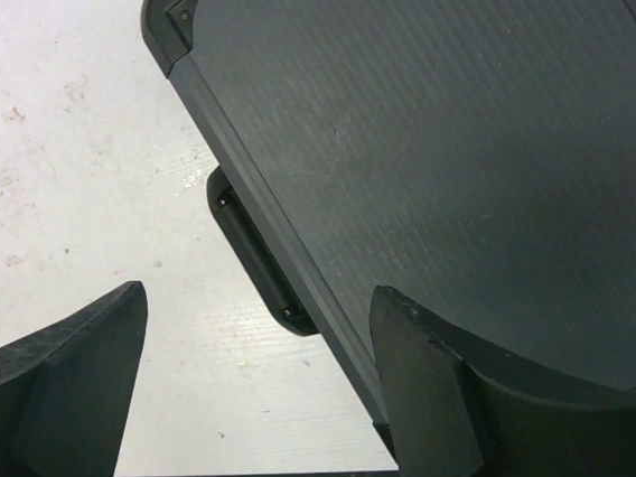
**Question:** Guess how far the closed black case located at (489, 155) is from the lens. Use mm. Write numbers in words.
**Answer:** two hundred thirty-nine millimetres

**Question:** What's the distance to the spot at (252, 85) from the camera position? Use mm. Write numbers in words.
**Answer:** two hundred fifty-four millimetres

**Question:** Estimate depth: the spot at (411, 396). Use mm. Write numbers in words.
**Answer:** one hundred ten millimetres

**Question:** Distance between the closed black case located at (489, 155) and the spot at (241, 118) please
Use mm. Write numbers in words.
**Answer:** one hundred twenty-six millimetres

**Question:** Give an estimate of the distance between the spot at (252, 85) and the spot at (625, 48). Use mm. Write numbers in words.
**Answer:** one hundred seventy millimetres

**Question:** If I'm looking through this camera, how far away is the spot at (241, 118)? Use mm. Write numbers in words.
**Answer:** two hundred fifty-seven millimetres

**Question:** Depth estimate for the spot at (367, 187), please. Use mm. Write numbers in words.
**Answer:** two hundred fifty-one millimetres

